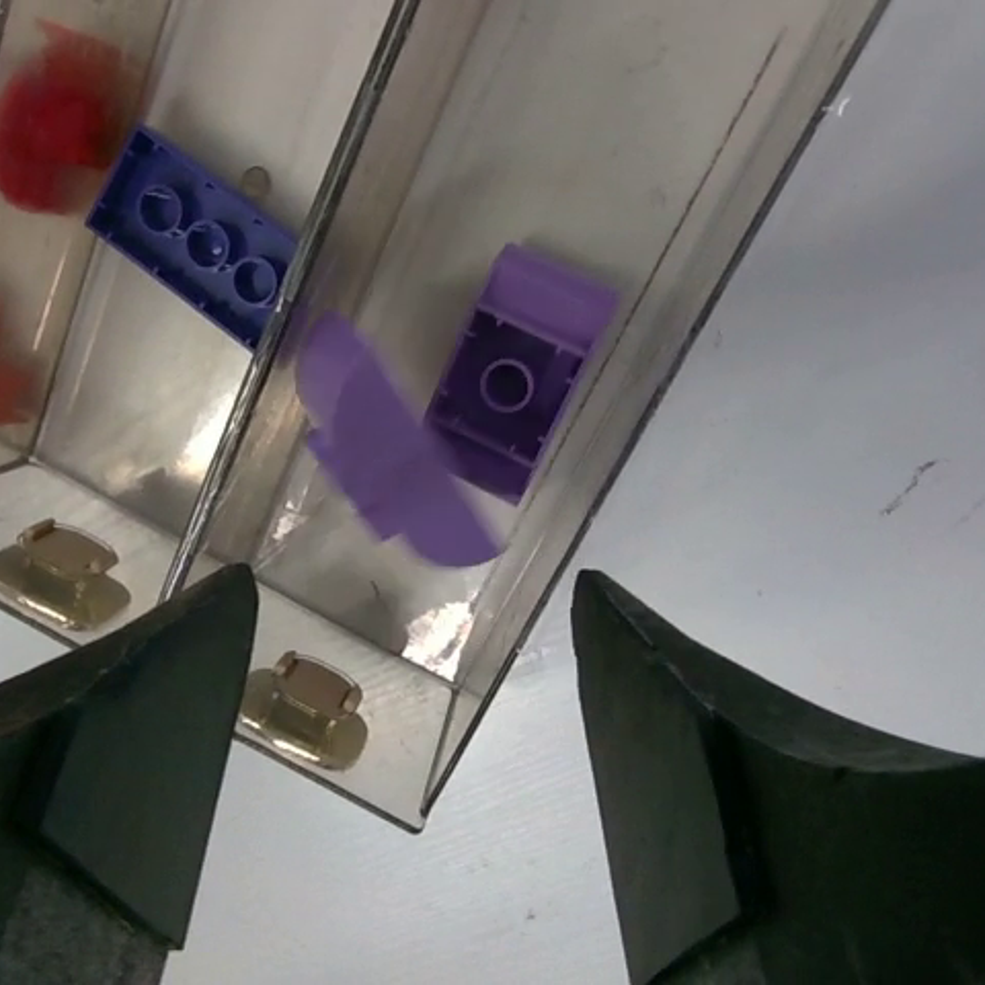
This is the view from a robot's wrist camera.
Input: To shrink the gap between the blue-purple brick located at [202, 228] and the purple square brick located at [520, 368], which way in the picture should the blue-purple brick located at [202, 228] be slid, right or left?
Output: right
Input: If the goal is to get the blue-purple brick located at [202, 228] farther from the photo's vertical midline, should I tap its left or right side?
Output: right
